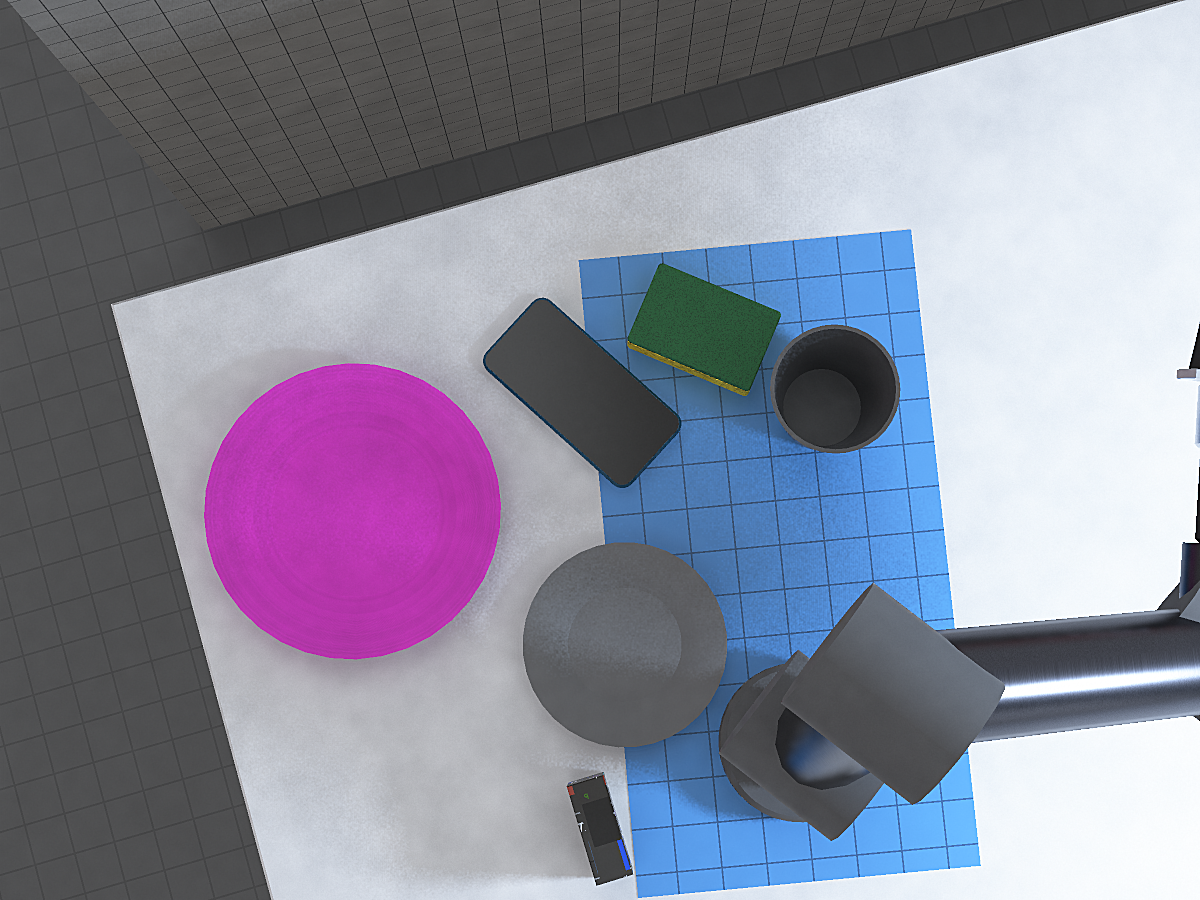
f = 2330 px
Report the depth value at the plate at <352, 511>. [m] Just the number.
1.72
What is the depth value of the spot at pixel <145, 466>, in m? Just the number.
2.54
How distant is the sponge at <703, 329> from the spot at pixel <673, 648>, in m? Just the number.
0.23
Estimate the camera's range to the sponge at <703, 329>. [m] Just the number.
1.70
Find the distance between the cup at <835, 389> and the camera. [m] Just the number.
1.73
